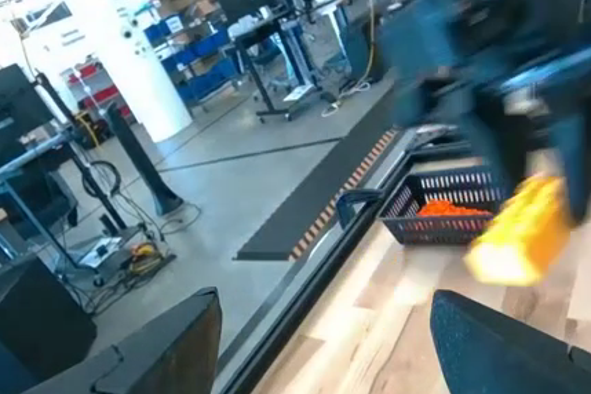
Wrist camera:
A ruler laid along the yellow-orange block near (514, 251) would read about 0.060 metres.
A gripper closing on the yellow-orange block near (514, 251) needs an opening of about 0.038 metres.
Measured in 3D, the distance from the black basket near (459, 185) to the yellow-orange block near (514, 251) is 0.383 metres.
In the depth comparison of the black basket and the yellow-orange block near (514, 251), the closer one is the yellow-orange block.
